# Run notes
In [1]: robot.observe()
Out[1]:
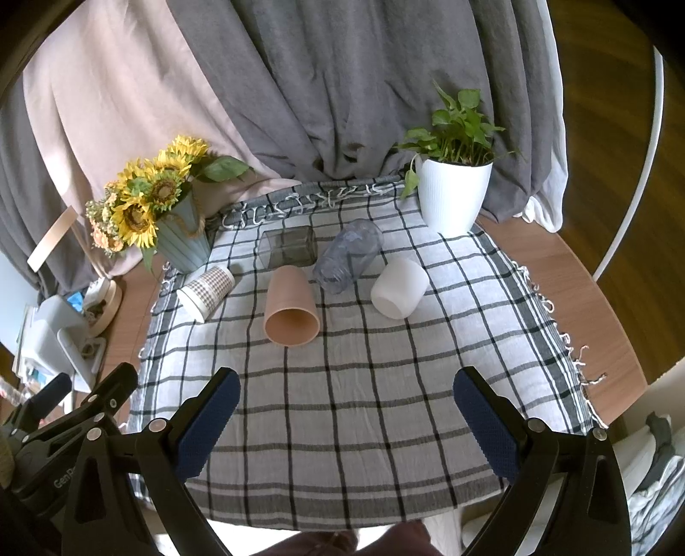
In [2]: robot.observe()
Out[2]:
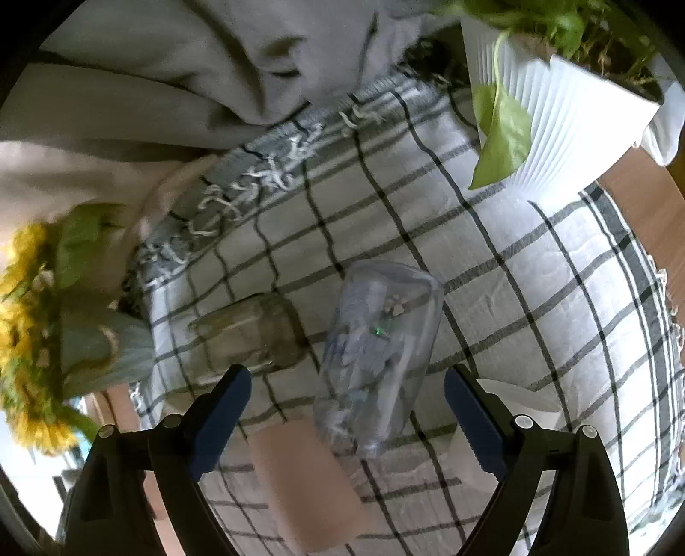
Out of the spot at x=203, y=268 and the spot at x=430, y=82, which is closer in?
the spot at x=430, y=82
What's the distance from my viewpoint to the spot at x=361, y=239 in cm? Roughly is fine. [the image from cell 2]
approx. 23cm
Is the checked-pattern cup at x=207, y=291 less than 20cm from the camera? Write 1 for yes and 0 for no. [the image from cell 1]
0
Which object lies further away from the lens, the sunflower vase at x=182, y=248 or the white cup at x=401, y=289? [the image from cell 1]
the sunflower vase
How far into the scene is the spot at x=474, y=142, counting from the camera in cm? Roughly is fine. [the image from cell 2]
approx. 21cm
